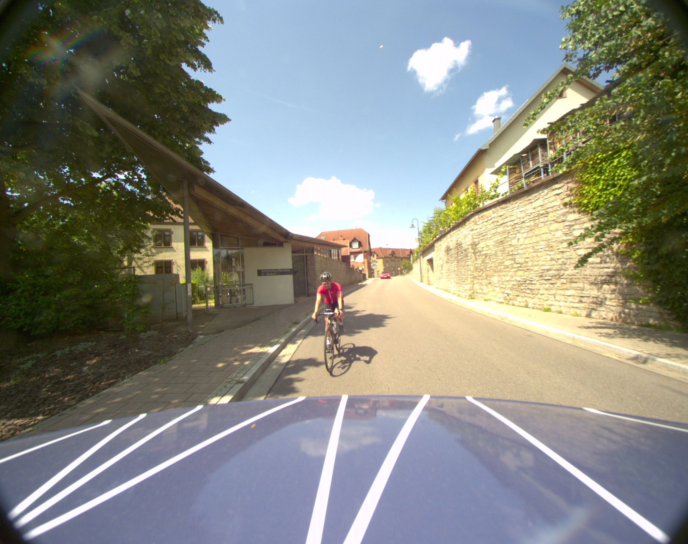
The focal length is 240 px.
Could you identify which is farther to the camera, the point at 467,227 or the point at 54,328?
the point at 467,227

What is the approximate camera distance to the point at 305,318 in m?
8.68

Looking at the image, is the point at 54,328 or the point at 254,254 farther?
the point at 254,254

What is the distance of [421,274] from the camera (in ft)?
89.4

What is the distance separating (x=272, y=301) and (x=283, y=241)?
3.07m

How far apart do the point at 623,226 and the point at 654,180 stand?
837 mm

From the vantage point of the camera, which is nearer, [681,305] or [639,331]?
[681,305]

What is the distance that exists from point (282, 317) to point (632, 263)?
966 centimetres

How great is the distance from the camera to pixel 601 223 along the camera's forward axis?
487 cm

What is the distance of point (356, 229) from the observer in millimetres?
56826

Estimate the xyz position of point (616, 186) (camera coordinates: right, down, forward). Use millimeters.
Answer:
(6220, -2020, 5542)

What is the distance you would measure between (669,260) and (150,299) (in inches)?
530

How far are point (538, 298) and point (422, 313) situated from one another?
366 cm

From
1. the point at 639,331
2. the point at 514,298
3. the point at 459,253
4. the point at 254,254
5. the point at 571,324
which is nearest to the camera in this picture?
the point at 639,331

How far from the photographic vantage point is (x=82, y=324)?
615 cm

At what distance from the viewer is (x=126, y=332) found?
6.71m

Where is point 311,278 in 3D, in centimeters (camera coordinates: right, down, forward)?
(-226, 24, 1596)

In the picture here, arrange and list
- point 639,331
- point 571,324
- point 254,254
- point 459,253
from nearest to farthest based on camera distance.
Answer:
point 639,331, point 571,324, point 254,254, point 459,253

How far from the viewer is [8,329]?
5208mm

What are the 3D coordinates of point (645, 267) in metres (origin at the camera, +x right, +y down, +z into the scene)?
(6.32, -0.15, 5.09)

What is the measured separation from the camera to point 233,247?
11.9m

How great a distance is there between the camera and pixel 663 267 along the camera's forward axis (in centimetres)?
467

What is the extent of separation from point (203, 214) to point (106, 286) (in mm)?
3499
